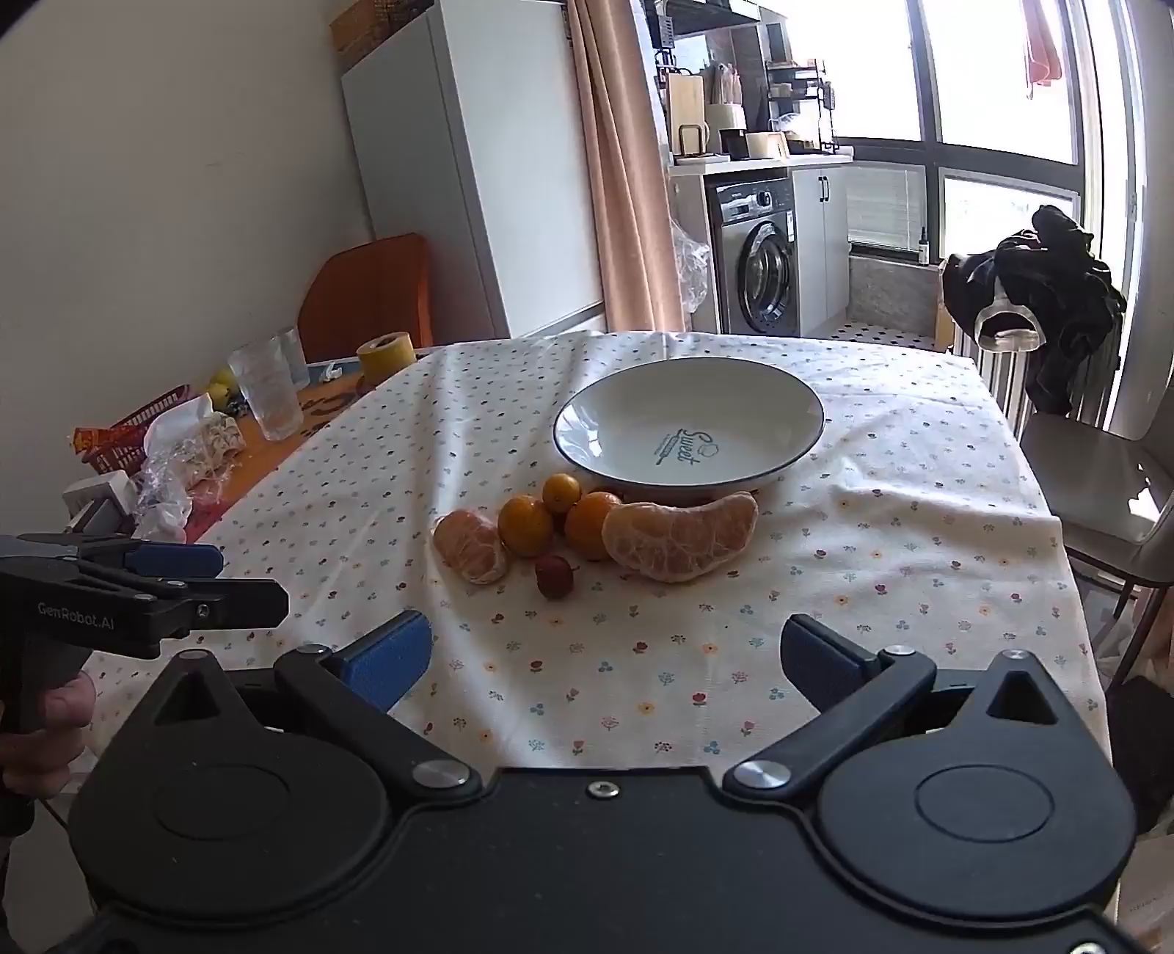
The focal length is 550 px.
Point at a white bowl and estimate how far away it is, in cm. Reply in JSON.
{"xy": [682, 428], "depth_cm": 45.1}
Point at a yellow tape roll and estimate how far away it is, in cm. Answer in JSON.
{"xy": [385, 356], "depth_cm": 68.9}
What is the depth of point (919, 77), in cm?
172.9
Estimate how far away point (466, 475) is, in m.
0.46
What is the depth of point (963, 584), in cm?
26.6
